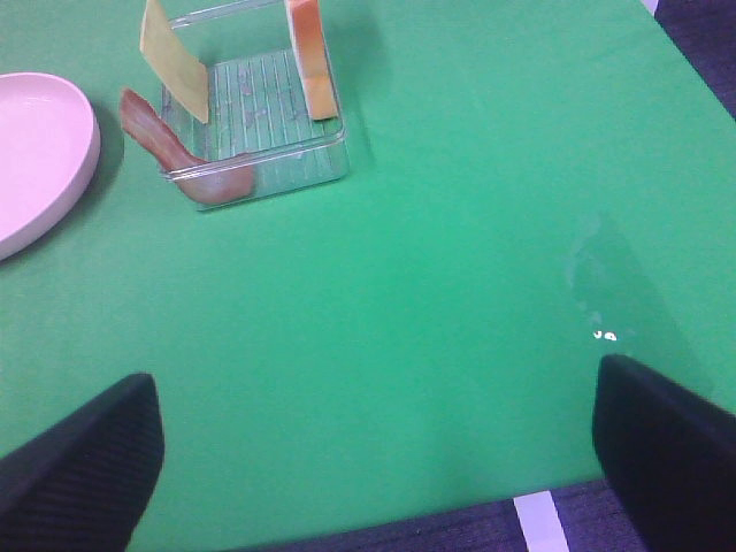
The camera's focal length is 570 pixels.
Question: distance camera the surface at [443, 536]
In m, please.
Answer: 0.306 m

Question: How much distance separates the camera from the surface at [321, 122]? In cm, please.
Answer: 46.6 cm

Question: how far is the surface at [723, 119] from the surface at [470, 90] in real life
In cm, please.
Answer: 18.2 cm

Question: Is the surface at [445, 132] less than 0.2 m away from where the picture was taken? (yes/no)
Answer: no

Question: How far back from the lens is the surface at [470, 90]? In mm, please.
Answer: 466 mm

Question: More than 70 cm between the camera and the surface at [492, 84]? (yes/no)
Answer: no

